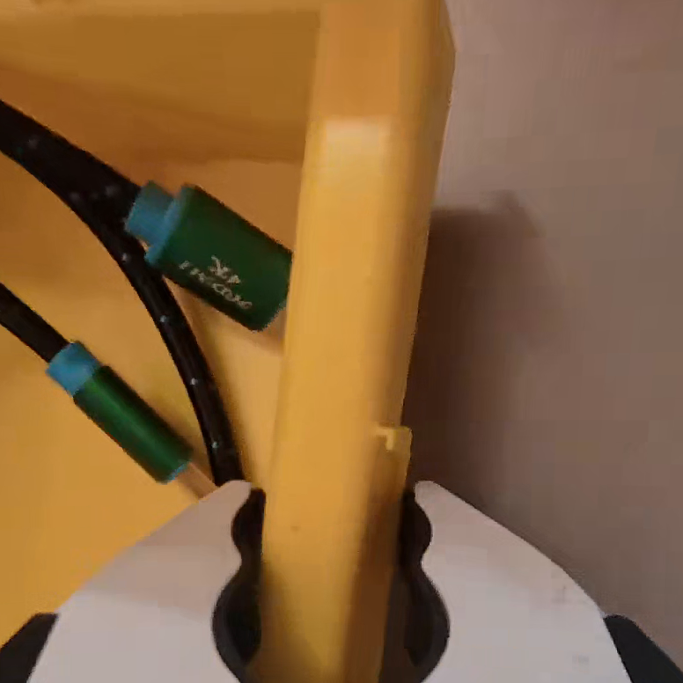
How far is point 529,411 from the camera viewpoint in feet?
0.490

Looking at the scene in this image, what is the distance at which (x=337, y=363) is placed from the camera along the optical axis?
0.350 ft

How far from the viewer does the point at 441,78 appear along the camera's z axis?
121 mm

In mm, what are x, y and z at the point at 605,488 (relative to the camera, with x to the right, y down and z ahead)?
(54, 31, 143)

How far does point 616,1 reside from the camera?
15.7 centimetres

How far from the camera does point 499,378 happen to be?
0.499ft

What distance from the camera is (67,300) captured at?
170mm

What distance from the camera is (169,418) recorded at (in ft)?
0.535

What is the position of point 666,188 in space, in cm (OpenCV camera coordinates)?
(6.2, -2.6, 14.9)

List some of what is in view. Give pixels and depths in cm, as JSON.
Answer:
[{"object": "yellow bin", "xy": [348, 282], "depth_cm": 10.8}]

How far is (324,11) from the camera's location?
0.374 feet
